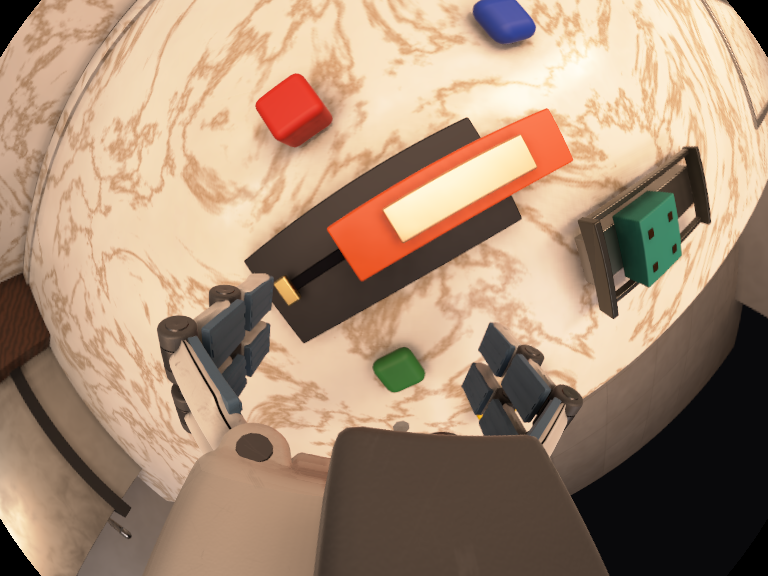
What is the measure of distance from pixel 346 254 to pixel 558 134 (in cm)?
20.3

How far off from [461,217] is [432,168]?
0.139ft

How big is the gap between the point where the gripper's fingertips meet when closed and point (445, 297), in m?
0.15

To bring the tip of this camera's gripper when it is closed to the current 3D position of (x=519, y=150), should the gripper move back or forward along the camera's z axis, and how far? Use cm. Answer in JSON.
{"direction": "forward", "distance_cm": 1.8}

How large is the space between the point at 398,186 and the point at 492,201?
72 millimetres

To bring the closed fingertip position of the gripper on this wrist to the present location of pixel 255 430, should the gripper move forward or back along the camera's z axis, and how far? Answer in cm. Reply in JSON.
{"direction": "back", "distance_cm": 10.0}

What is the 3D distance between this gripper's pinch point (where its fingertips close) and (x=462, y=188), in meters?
0.12

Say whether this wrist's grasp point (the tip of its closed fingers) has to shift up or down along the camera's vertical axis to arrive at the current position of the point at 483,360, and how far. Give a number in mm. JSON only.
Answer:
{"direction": "down", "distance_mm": 59}

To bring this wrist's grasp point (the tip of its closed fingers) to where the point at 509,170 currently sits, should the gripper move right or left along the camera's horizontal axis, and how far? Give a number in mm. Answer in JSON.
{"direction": "right", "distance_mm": 96}

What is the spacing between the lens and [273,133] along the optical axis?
0.18 meters

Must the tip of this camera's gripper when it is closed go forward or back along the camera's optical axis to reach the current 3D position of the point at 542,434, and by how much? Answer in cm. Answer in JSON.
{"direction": "back", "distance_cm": 8.4}

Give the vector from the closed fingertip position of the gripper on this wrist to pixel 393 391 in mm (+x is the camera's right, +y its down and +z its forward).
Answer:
(15, 90, 147)

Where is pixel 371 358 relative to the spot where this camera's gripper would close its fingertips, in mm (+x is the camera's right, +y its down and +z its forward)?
(-10, 53, 157)

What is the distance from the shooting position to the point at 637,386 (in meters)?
1.48

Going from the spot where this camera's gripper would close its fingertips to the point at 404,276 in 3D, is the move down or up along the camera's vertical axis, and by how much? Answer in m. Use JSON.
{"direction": "up", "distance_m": 0.039}

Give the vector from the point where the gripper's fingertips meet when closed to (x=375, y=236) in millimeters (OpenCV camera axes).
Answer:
(-2, -66, 51)

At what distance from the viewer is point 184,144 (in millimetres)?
224

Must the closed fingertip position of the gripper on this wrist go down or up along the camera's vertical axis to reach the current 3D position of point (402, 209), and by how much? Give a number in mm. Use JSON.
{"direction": "up", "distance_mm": 83}

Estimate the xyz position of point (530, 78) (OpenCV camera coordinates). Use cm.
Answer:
(15.5, -22.2, 19.5)

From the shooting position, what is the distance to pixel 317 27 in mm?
183
